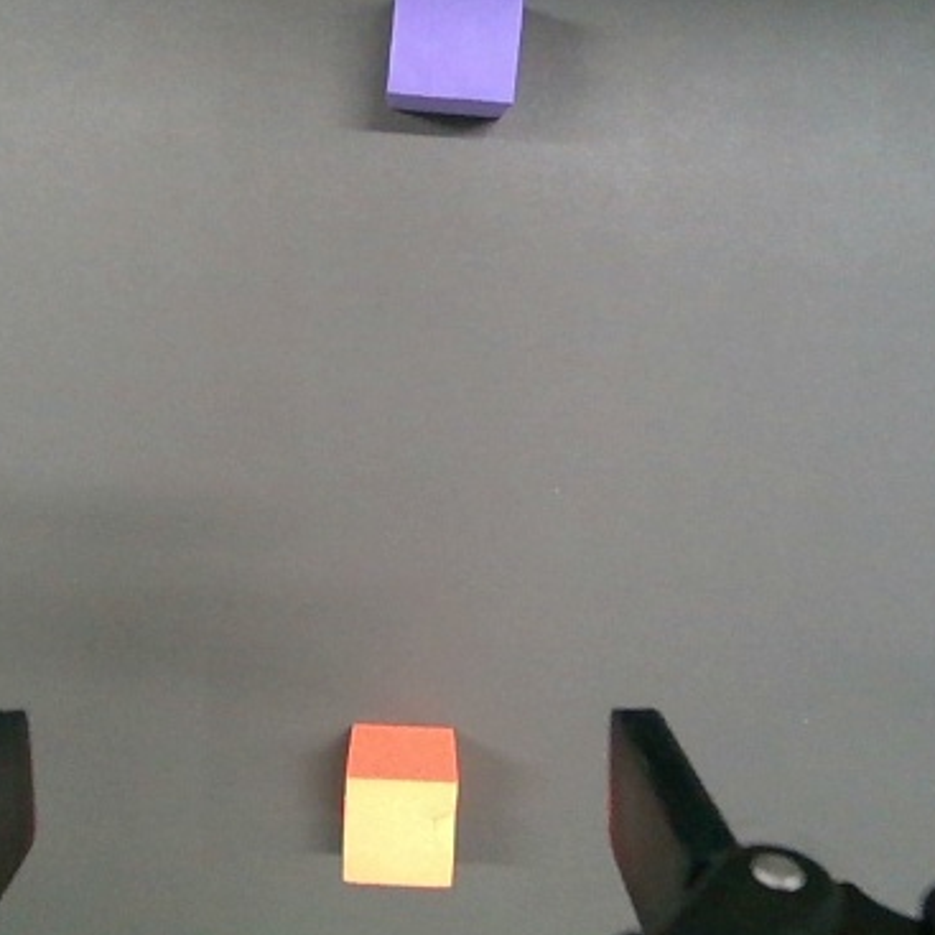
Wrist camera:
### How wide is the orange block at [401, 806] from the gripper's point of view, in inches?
2.4in

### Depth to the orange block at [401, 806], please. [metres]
0.529m

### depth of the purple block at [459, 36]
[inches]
18.4in

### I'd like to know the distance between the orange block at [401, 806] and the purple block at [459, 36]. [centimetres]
39.7cm

